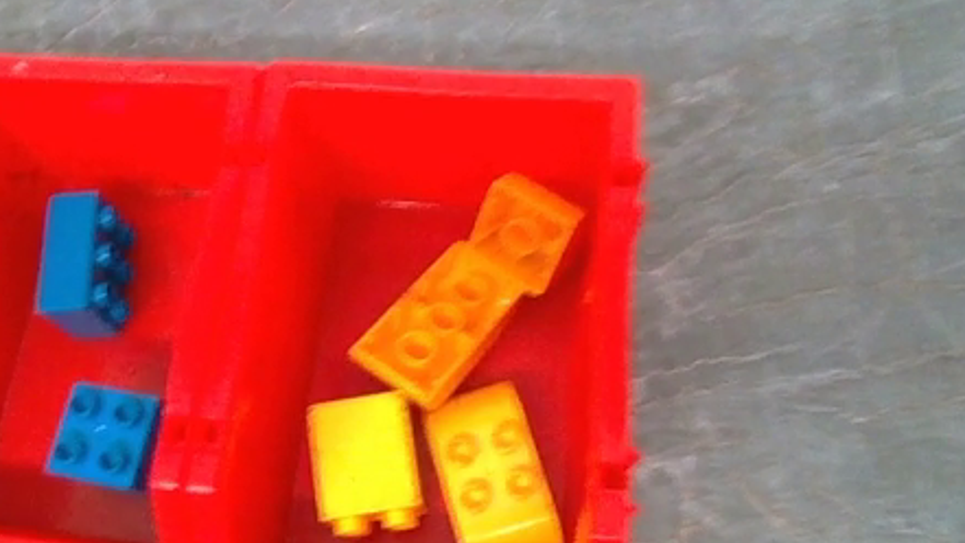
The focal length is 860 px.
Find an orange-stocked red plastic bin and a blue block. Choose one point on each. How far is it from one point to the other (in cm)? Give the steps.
Orange-stocked red plastic bin: at (289, 193), depth: about 28.2 cm
Blue block: at (86, 270), depth: about 31.2 cm
Difference across the image: about 8.2 cm
Depth difference = 31.2 - 28.2 = 3.0 cm
Distance = sqrt(difference across the image^2 + depth difference^2) = sqrt(8.2^2 + 3.0^2) = 8.7 cm
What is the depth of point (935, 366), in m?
0.30
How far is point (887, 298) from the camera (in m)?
0.31
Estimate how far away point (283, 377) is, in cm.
28.9
